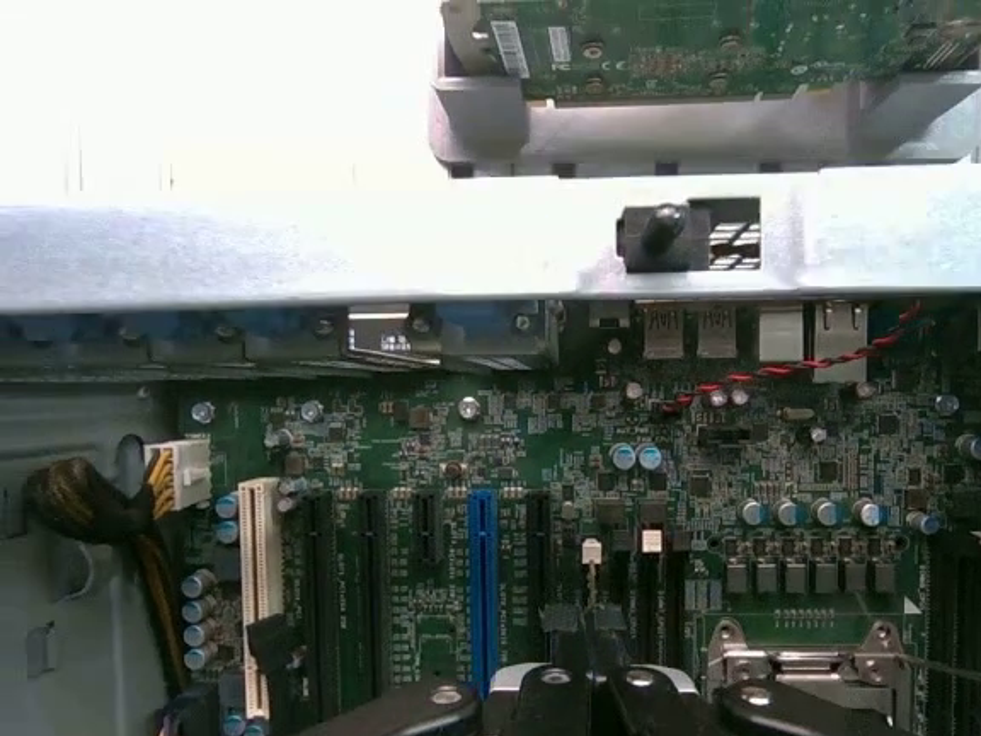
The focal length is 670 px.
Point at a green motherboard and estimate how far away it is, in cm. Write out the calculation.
Pixel: (581, 50)
Opposite edges: (493, 51), (976, 51)
Apparent span = 976 − 493 = 483 px
Actual span ≈ 14.7 cm
Distance = focal length × actual span / apparent span = 670 × 14.7 / 483 = 20.4 cm
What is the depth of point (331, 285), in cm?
9.6
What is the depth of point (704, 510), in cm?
24.4
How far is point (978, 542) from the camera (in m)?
0.221
